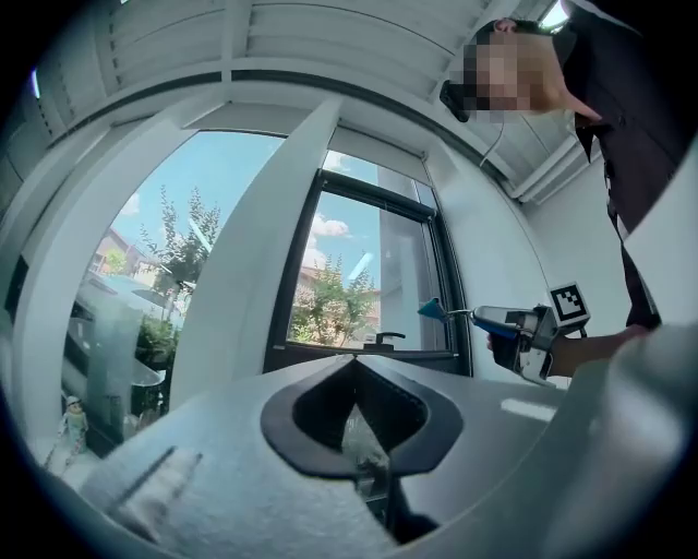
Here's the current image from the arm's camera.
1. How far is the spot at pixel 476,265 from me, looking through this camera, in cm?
64.5 centimetres
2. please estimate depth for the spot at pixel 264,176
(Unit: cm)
30.7 centimetres
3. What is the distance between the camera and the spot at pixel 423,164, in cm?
112.8 centimetres
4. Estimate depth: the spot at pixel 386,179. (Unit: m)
1.019 metres
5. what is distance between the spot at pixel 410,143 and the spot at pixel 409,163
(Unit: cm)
26.0 centimetres
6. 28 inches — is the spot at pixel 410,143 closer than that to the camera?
no
